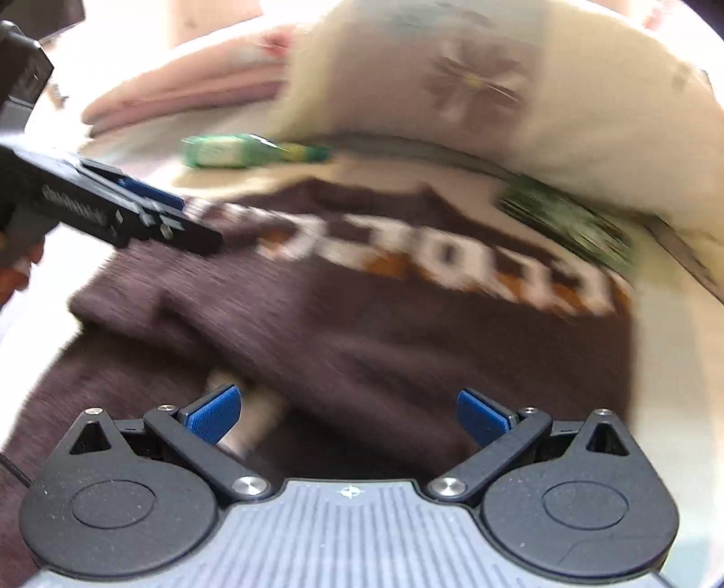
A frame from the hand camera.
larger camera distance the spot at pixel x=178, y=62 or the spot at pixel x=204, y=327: The spot at pixel x=178, y=62
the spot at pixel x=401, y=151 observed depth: 35.2 cm
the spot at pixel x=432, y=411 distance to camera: 14.7 cm
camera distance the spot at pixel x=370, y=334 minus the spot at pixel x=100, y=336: -4.7 cm
